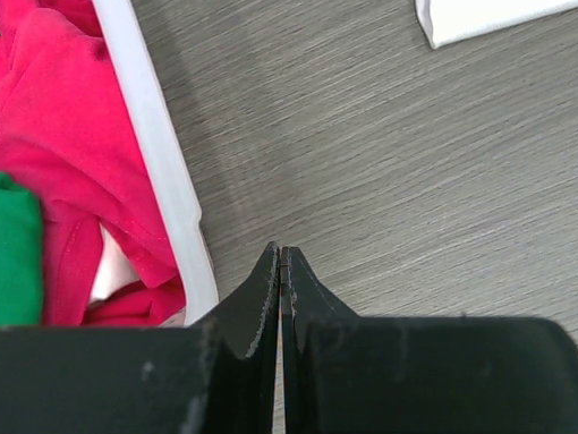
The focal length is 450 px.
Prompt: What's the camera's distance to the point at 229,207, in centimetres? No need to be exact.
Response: 29 centimetres

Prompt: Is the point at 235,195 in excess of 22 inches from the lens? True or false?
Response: False

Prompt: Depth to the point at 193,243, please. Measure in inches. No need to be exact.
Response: 7 inches

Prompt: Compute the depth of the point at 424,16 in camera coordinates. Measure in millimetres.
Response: 266 millimetres

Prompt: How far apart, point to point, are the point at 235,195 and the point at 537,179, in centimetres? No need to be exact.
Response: 18 centimetres

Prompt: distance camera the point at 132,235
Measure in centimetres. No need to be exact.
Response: 24 centimetres

